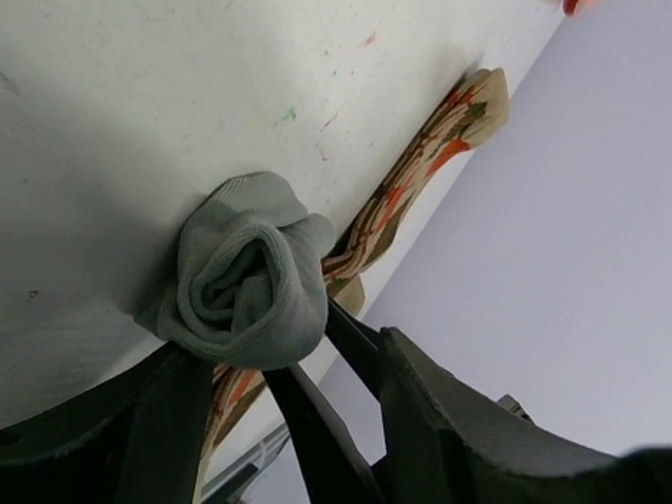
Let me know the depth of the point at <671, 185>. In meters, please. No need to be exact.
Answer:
0.65 metres
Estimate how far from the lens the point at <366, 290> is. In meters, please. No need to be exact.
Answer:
0.53 metres
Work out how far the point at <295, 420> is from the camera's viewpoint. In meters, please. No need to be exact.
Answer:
0.16 metres
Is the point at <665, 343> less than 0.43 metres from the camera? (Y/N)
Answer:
N
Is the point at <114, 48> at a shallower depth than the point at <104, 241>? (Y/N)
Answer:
Y
